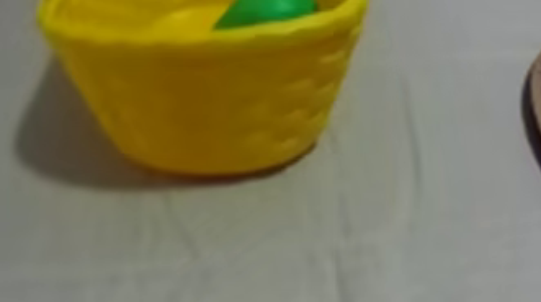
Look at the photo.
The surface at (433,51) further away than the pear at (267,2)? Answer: yes
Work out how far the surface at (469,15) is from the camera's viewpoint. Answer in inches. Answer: about 22.1 in
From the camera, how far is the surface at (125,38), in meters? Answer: about 0.316 m
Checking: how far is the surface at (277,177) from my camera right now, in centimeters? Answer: about 40.8 cm
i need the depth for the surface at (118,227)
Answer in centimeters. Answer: about 37.7 cm
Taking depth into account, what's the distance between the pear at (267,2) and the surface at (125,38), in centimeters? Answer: about 13.1 cm
